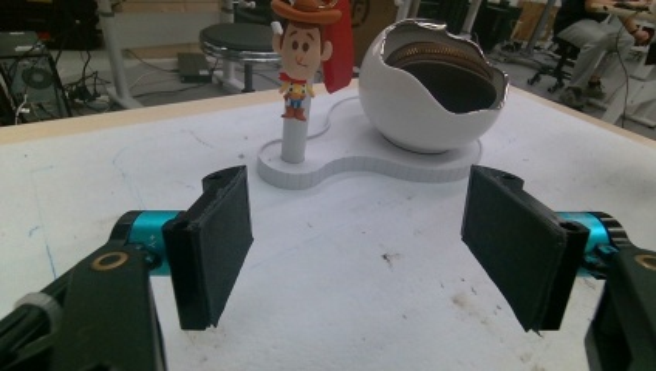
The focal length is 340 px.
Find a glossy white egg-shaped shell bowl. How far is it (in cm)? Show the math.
Position in the image: (427, 127)
Edges: (377, 37), (477, 136)
Apparent span = sqrt((477 - 377)^2 + (136 - 37)^2) = 141 px
Actual span ≈ 12.4 cm
Depth = focal length * actual span / apparent span = 340 * 12.4 / 141 = 29.9 cm
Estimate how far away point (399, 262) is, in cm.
22.4
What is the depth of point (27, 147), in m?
0.264
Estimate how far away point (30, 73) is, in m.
1.179
